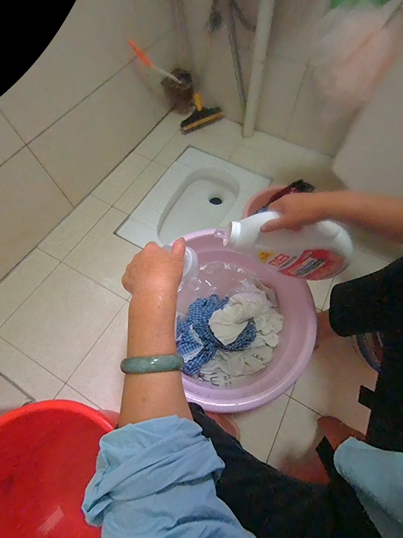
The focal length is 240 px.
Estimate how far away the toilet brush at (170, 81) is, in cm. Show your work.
Edge pixels: (132, 41), (182, 113)
Real size across the line of sight ≈ 34.8 cm
Size in the image = √((182 - 132)² + (113 - 41)²) = 88 px
Depth = focal length × real size / size in the image = 240 × 34.8 / 88 = 94.9 cm
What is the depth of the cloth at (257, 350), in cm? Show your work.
Edge pixels: (247, 281), (216, 385)
Real size across the line of sight ≈ 30.4 cm
Size in the image = √((247 - 216)² + (385 - 281)²) = 109 px
Depth = focal length × real size / size in the image = 240 × 30.4 / 109 = 66.9 cm
